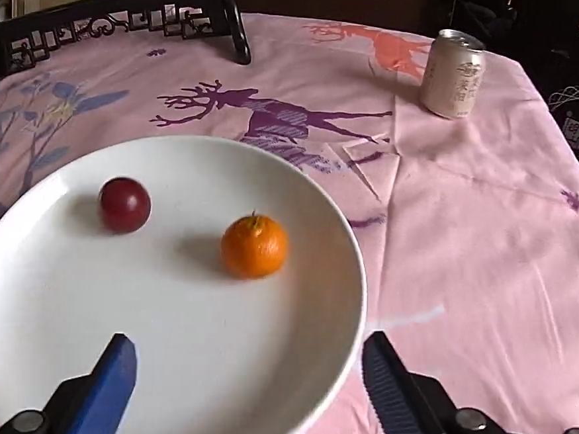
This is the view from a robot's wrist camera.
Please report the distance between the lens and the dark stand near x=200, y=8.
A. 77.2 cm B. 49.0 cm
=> B
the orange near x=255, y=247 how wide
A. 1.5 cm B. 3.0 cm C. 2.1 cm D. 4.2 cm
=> D
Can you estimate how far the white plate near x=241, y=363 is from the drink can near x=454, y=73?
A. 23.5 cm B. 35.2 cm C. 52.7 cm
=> B
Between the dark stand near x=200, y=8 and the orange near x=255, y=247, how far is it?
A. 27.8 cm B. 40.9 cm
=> B
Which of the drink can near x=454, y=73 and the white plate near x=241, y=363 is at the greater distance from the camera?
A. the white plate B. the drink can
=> B
